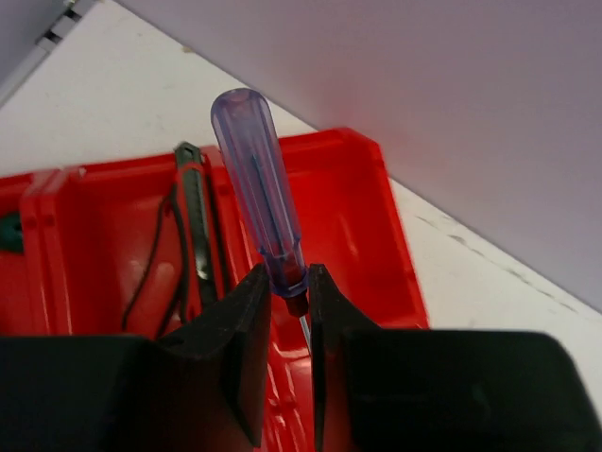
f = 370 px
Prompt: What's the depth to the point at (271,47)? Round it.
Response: 29 centimetres

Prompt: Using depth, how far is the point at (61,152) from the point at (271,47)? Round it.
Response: 19 centimetres

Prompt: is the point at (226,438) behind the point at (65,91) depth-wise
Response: no

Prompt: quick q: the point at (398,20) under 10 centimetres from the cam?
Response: no

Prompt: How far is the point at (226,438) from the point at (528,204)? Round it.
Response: 31 centimetres

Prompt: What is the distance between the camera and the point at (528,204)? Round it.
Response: 30 centimetres

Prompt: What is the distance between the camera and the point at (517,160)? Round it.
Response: 26 centimetres

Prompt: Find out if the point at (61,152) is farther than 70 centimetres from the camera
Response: no

